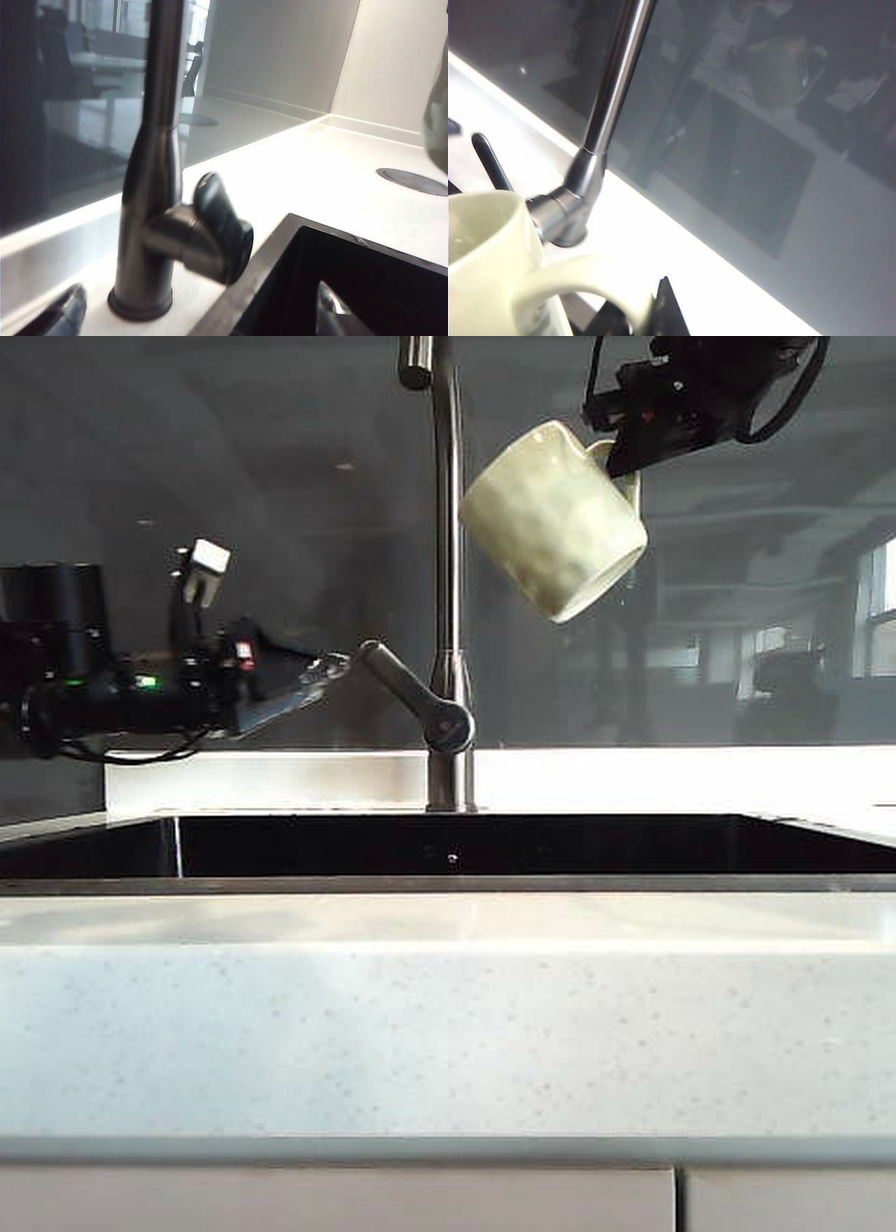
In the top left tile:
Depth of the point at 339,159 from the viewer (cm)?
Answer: 80.4 cm
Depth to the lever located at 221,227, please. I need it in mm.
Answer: 149 mm
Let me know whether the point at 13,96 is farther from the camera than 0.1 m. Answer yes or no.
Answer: yes
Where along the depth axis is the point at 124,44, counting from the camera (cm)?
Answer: 26.5 cm
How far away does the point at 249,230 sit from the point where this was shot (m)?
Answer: 0.202 m
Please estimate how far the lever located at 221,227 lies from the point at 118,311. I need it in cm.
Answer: 13.8 cm
